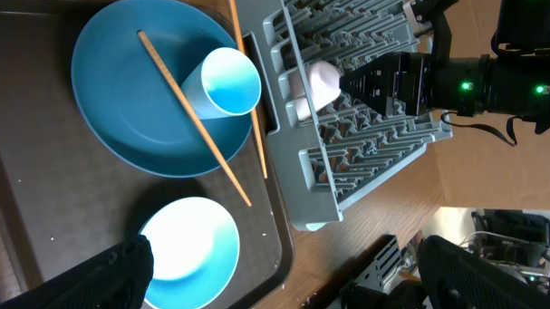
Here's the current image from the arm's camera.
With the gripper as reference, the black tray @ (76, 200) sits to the left.
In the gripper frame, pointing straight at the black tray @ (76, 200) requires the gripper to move down.
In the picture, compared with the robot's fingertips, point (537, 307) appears lower.
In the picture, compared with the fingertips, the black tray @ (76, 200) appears higher.
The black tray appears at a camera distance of 29.1 cm.
